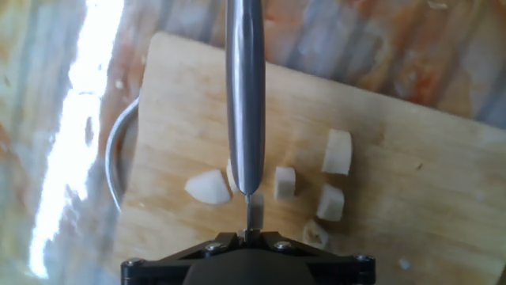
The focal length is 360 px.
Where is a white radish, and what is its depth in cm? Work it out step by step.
Pixel: (340, 149)
Edges: (326, 150), (351, 155)
Span in pixels = √((351 − 326)² + (155 − 150)²) = 25 px
Actual span ≈ 1.9 cm
Depth = focal length × actual span / span in pixels = 360 × 1.9 / 25 = 27.4 cm
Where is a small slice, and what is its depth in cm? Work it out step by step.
Pixel: (206, 185)
Edges: (193, 196), (226, 183)
Span in pixels = √((226 − 193)² + (196 − 183)²) = 35 px
Actual span ≈ 3.4 cm
Depth = focal length × actual span / span in pixels = 360 × 3.4 / 35 = 35.0 cm
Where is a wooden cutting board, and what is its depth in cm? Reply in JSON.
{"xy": [424, 185], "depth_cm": 29.1}
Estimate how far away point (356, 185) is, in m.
0.30
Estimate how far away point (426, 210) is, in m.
0.29
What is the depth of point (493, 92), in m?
0.28
